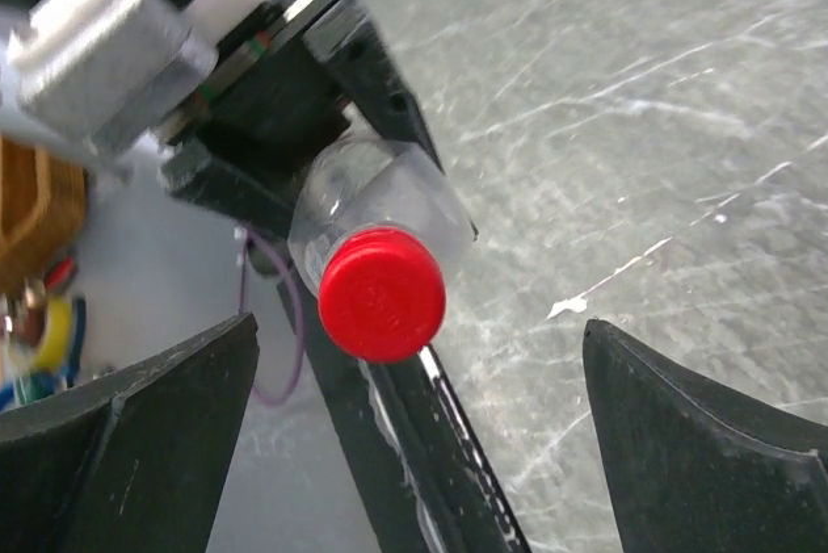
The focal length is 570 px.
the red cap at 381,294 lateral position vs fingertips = left by 8mm
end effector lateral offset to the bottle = left by 8mm
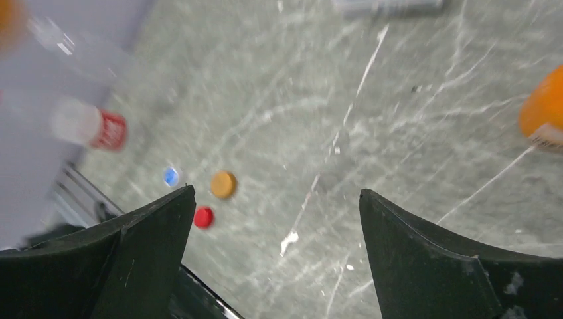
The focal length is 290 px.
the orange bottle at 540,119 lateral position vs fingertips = right by 223mm
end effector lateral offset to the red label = left by 287mm
